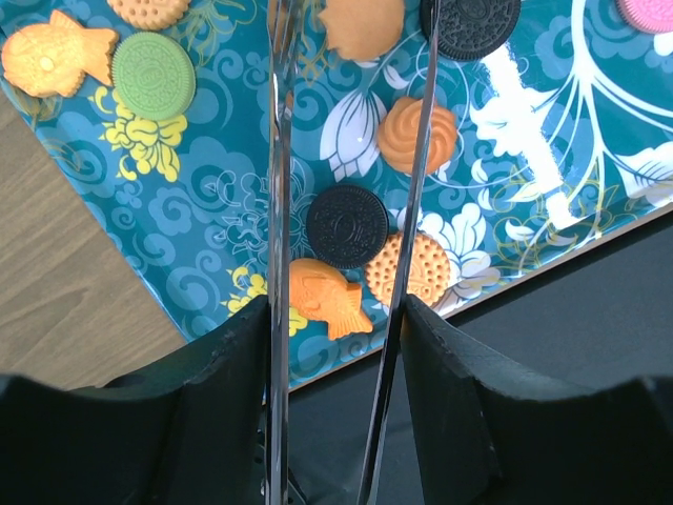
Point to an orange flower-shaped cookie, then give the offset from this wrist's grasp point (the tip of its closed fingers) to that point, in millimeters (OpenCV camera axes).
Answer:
[399, 135], offset (32, -80, 63)

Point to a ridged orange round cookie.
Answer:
(409, 268)

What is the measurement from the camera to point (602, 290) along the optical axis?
0.241 meters

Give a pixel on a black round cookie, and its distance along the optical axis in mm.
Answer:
(347, 225), 222 mm

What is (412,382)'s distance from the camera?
0.123 m

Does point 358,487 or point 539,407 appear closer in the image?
point 539,407

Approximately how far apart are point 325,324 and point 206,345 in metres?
0.165

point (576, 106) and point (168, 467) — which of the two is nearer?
point (168, 467)

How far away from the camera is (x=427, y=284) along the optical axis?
0.236m

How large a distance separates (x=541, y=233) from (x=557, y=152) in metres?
0.045

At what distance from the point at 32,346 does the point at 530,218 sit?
1.115 feet

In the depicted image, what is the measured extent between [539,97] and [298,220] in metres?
0.146

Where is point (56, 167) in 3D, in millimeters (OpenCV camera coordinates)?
(-174, -54, 249)

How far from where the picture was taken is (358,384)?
272mm

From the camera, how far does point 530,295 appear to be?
245 mm

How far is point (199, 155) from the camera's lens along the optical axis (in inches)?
9.27

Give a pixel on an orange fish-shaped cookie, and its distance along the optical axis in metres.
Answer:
(327, 298), 0.237 metres

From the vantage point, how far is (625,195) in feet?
0.738

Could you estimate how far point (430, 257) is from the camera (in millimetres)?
232

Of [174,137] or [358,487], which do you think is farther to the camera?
[358,487]

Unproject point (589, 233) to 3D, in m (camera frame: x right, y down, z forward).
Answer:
(0.135, -0.012, 0.221)
